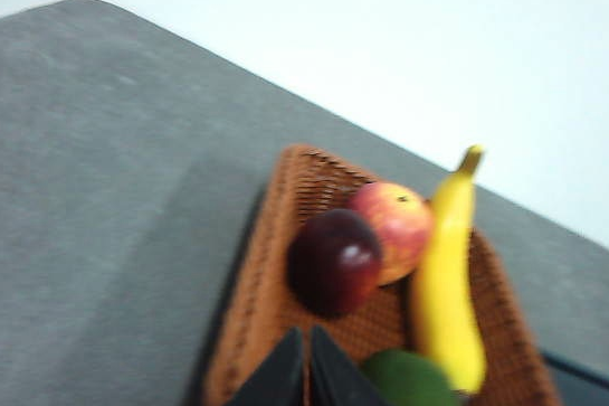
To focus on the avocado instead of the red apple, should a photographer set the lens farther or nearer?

nearer

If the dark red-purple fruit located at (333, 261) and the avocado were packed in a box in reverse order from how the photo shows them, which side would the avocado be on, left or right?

left

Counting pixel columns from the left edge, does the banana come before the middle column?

no

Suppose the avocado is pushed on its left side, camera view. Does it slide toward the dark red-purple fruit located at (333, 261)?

no

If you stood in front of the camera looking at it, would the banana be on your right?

no

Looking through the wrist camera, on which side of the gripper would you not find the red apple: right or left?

left

